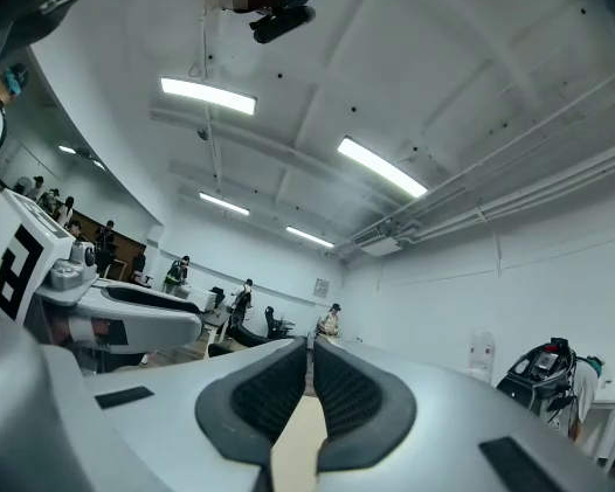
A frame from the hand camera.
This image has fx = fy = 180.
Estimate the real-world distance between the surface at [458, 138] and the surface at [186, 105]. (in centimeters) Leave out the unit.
412.9

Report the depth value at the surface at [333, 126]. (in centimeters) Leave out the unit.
227.6

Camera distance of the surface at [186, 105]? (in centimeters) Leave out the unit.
214.9

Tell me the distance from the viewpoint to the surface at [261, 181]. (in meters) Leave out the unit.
3.623

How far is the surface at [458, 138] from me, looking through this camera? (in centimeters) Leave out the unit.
175.7

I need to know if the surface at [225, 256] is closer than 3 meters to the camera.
no

